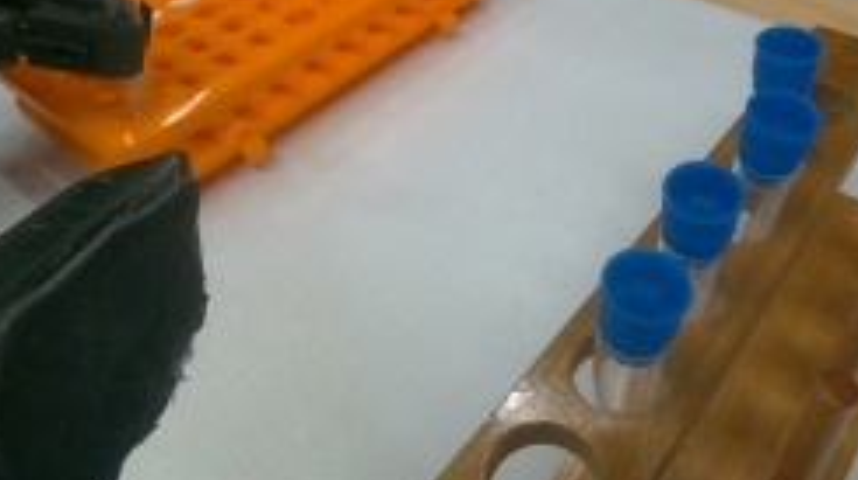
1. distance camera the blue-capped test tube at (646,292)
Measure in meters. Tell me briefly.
In this image, the depth of the blue-capped test tube at (646,292) is roughly 0.141 meters.
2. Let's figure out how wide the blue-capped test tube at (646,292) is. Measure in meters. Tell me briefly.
Side to side, the width of the blue-capped test tube at (646,292) is about 0.013 meters.
